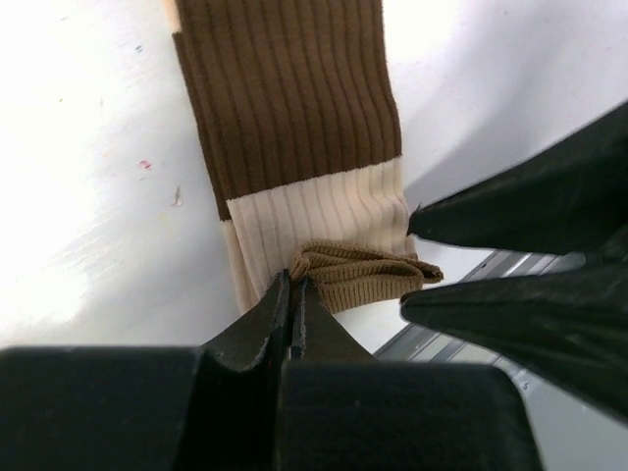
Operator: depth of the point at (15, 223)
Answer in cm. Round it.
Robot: The point at (15, 223) is at a depth of 11 cm.
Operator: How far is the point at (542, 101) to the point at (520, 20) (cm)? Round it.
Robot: The point at (542, 101) and the point at (520, 20) sit about 5 cm from each other.
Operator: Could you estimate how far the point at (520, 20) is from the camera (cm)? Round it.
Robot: The point at (520, 20) has a depth from the camera of 19 cm.
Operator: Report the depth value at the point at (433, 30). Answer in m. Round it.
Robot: The camera sees the point at (433, 30) at a depth of 0.17 m.
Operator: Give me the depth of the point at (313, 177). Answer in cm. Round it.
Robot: Along the camera's viewing axis, the point at (313, 177) is 15 cm out.
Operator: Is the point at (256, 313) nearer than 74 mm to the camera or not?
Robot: no
